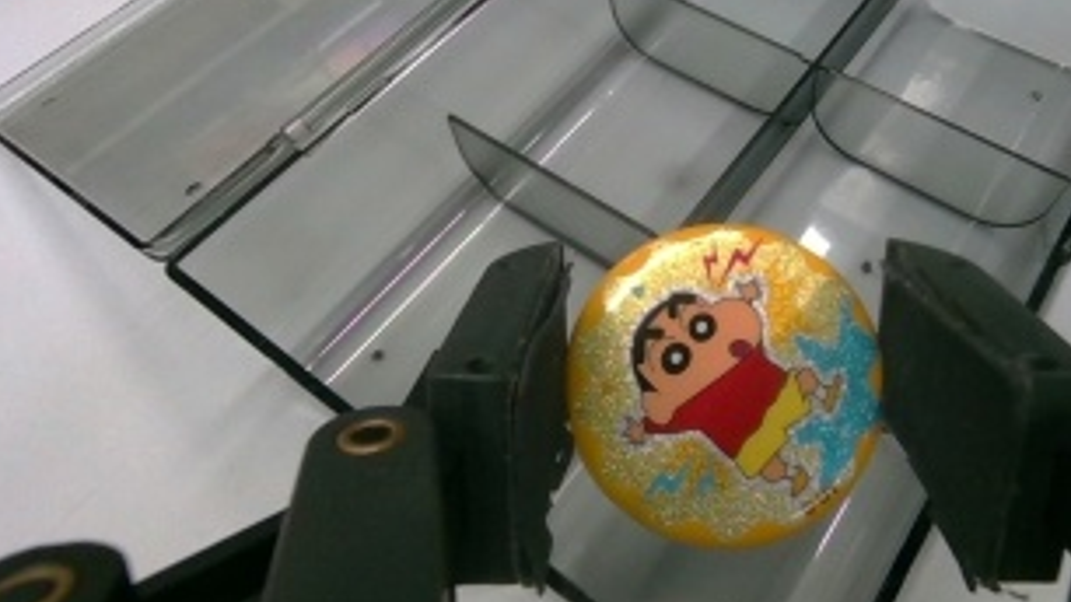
The round yellow glitter badge is roughly 4 cm across.
The round yellow glitter badge sits 9 cm from the camera.
